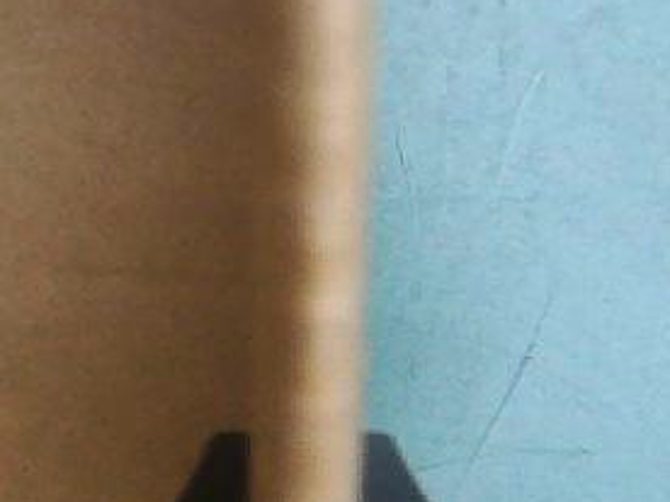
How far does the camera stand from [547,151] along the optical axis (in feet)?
0.925

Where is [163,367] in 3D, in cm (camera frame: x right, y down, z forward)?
(-2.4, 1.7, 17.0)

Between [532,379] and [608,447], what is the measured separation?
24 mm

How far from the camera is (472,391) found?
0.287 meters

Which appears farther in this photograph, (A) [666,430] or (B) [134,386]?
(A) [666,430]

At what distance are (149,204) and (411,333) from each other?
0.131 meters

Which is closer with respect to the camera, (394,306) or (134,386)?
(134,386)

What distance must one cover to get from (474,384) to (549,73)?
7.5cm

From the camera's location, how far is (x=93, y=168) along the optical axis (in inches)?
6.36

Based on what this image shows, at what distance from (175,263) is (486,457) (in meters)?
0.143

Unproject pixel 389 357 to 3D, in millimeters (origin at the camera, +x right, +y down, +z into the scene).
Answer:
(13, 25, 285)

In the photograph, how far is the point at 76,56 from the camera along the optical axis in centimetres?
15.7

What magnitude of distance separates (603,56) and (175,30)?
0.150m

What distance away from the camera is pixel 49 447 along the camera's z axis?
173 millimetres

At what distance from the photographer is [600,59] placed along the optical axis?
280 millimetres

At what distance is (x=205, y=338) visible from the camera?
0.169 meters

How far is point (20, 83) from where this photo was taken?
157 mm

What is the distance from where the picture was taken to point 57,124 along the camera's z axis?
6.28 inches

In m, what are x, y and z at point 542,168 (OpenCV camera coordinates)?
(0.048, -0.019, 0.282)
